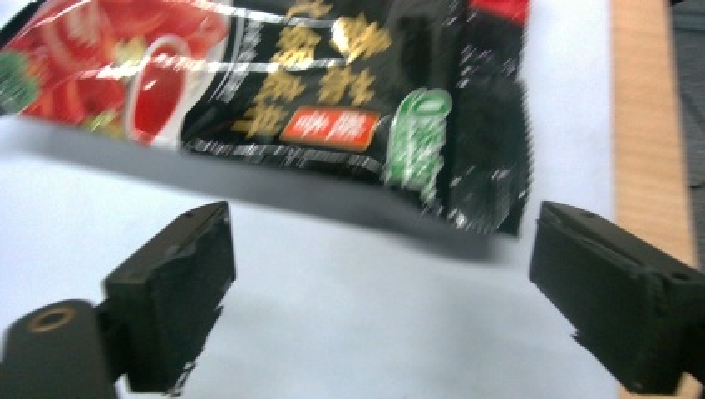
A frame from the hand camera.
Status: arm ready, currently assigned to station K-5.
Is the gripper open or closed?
The gripper is open.

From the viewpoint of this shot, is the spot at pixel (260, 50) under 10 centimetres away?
no

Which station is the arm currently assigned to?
Station K-5

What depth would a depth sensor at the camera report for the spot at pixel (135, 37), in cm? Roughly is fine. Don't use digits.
fifteen centimetres

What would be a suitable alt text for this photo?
A robot gripper's dark jaws in front of a shiny printed food packet lying on a white surface.

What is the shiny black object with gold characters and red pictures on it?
It is a sealed food packet.

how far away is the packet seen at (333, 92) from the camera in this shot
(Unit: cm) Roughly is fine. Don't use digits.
fourteen centimetres

